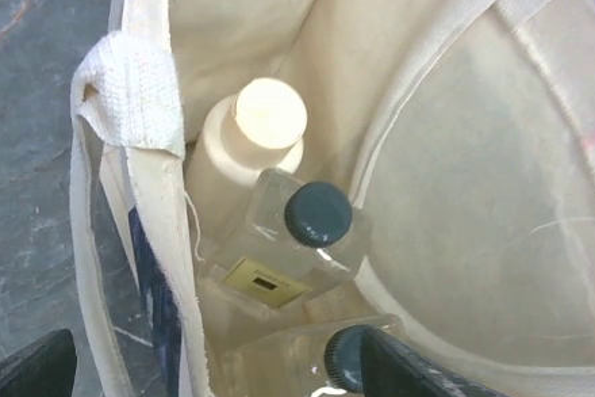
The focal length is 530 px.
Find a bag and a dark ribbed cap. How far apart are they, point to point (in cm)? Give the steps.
Bag: at (468, 83), depth ≈ 25.2 cm
Dark ribbed cap: at (318, 214), depth ≈ 28.6 cm
Gap across the image ≈ 9.0 cm
Depth gap = 28.6 - 25.2 = 3.4 cm
Distance = √(gap across the image² + depth gap²) = √(9.0² + 3.4²) = 9.6 cm
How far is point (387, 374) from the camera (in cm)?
12.4
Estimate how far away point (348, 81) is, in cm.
32.3
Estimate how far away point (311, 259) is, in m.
0.298
